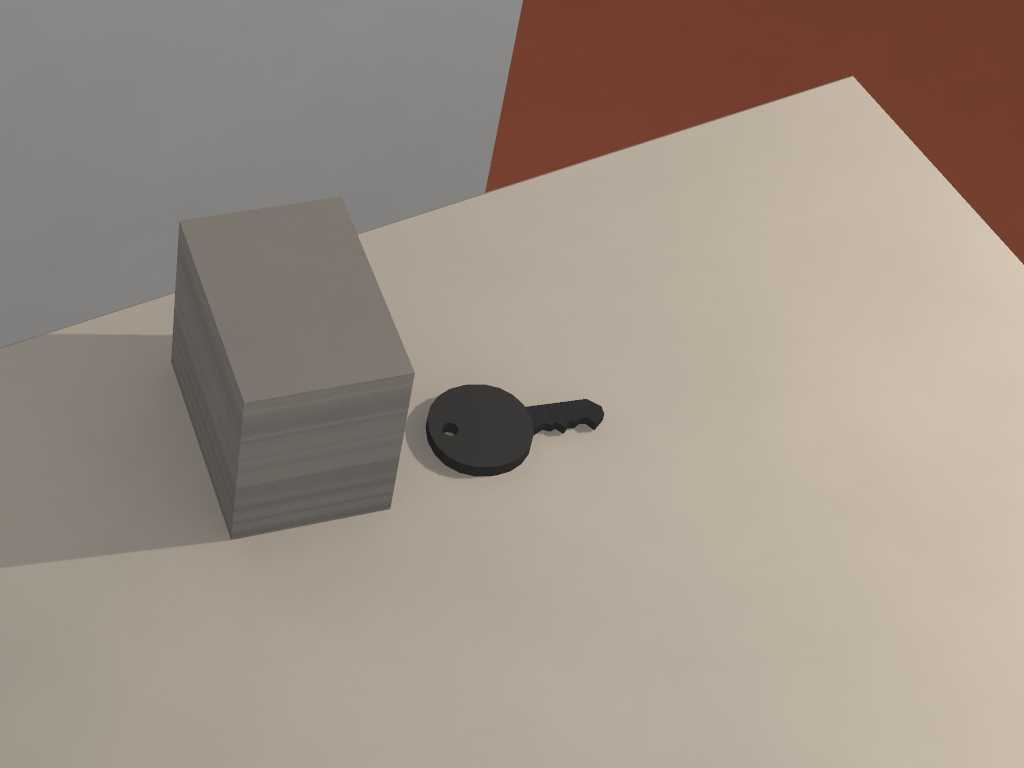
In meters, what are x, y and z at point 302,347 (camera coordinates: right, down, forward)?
(-0.046, -0.008, 0.516)

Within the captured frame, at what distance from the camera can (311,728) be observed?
1.680 feet

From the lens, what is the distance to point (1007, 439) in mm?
597

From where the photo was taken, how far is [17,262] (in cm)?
81.8

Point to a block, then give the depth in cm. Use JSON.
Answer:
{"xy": [288, 366], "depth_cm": 51.2}

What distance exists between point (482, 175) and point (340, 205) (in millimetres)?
383

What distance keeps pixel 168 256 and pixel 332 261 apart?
33.7 cm

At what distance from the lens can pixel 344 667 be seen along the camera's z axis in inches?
20.61

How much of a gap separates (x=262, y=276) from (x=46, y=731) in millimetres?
111

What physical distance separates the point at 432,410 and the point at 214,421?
60mm

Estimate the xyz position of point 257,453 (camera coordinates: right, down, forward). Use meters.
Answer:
(-0.056, 0.015, 0.519)

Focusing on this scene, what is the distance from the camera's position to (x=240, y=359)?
0.511m

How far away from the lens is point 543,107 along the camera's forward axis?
6.307ft

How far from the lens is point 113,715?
50.7 cm

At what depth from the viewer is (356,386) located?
51.3 cm
